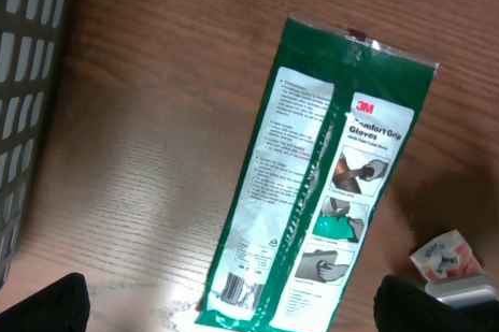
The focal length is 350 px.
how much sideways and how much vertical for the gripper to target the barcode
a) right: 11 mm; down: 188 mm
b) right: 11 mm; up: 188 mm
a)

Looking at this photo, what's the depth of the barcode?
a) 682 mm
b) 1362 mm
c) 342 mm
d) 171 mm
c)

